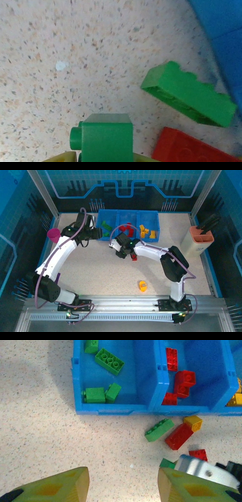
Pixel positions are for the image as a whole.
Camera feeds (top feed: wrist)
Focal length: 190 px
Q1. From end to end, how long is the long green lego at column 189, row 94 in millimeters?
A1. About 70 mm.

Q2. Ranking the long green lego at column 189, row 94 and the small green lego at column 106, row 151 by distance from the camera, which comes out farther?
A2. The long green lego.

